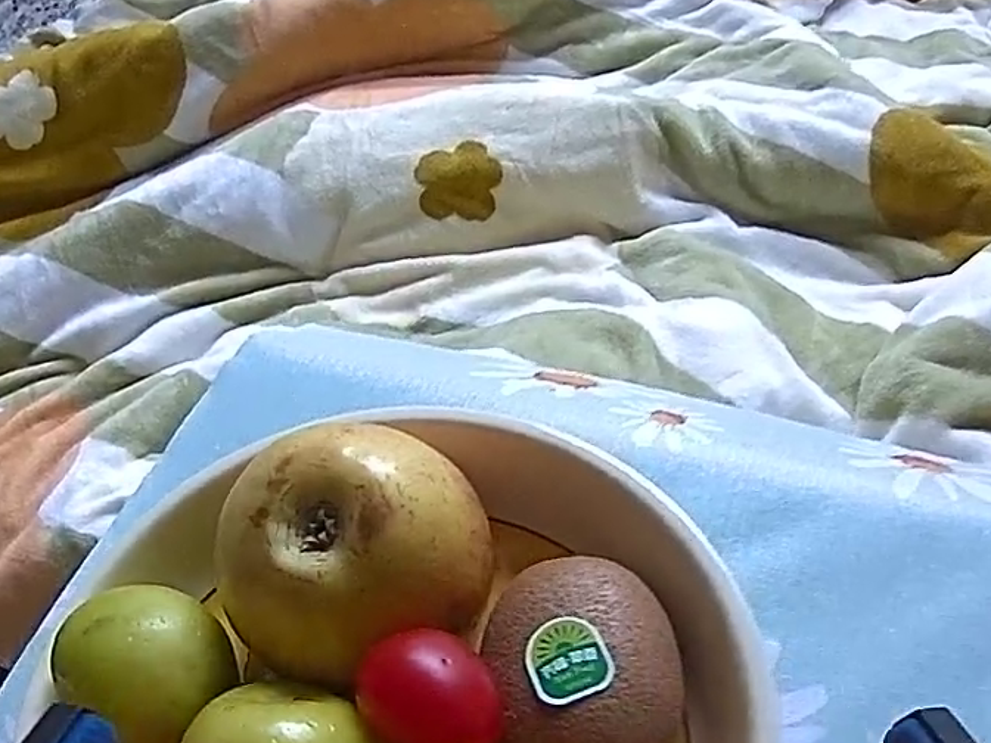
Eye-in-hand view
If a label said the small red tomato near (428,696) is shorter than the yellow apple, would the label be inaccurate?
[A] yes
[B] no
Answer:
[B]
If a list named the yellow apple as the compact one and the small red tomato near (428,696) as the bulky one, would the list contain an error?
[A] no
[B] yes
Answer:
[B]
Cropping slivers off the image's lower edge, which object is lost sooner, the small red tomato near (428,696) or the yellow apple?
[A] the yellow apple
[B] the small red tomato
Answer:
[B]
